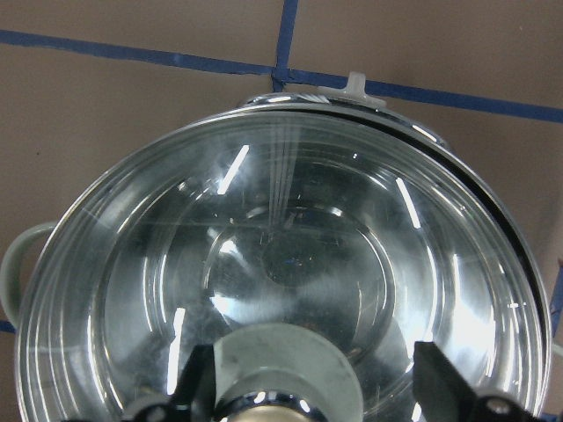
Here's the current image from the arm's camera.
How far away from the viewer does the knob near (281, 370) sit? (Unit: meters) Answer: It's about 0.148 m away.
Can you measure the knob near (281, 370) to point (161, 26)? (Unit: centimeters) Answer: Straight line: 26.7 cm.
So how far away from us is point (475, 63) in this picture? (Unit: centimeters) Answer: Somewhere near 29.6 cm.
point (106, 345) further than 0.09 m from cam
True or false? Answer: true
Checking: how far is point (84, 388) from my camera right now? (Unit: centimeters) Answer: Close to 21.0 cm.
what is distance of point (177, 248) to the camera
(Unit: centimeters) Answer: Roughly 25.4 cm.
